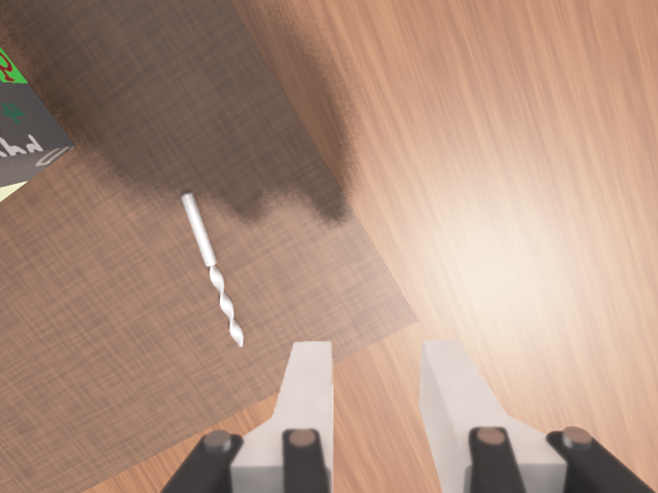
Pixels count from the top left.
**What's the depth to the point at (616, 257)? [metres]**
0.211 m

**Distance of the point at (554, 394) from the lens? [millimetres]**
230 mm

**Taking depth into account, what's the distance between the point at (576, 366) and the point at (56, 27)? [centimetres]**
26.0 cm

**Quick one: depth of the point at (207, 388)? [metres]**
0.235 m

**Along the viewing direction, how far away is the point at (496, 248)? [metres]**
0.212 m

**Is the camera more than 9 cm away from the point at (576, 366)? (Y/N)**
Y

